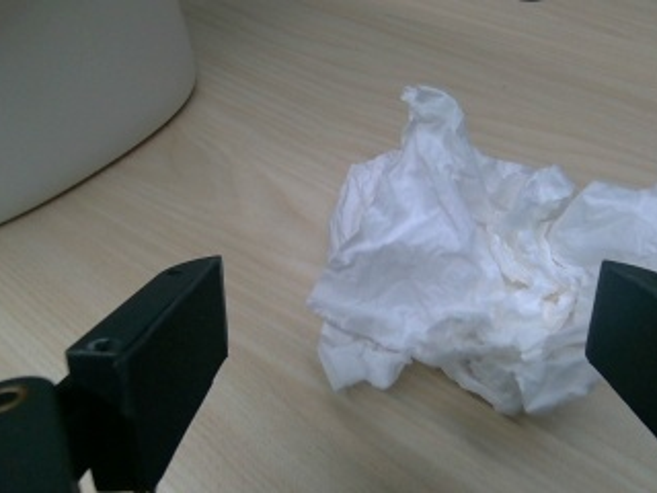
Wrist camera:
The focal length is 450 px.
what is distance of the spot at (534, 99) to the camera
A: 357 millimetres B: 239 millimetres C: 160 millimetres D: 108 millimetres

B: 239 millimetres

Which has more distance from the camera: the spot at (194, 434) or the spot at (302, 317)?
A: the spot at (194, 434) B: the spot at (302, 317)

B: the spot at (302, 317)

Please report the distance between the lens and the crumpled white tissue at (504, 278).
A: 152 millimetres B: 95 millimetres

A: 152 millimetres

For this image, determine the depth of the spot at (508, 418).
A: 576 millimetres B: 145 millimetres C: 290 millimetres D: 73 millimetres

B: 145 millimetres

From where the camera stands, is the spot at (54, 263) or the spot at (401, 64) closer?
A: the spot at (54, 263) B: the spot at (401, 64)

A: the spot at (54, 263)

